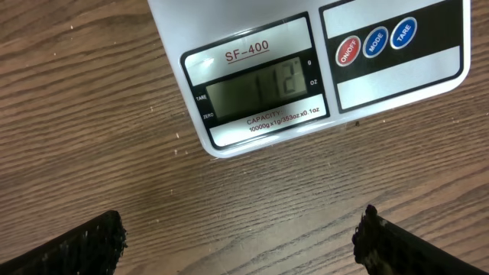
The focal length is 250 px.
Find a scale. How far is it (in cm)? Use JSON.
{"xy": [291, 67], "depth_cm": 13.0}
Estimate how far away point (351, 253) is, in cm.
17.3
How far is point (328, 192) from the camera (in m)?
0.164
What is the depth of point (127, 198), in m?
0.167
